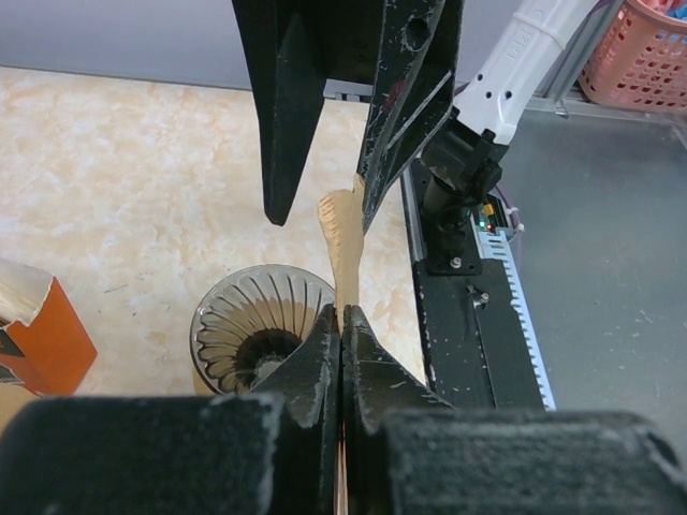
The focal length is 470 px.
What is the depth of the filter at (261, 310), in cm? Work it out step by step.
Physical size ≈ 10.3 cm
Endpoints: (198, 371), (304, 270)
Apparent size = √((304 − 198)² + (371 − 270)²) = 146 px
Distance = focal length × physical size ÷ apparent size = 470 × 10.3 ÷ 146 = 33.2 cm
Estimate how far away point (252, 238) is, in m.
0.56
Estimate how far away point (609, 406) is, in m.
0.49
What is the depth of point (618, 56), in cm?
76.6
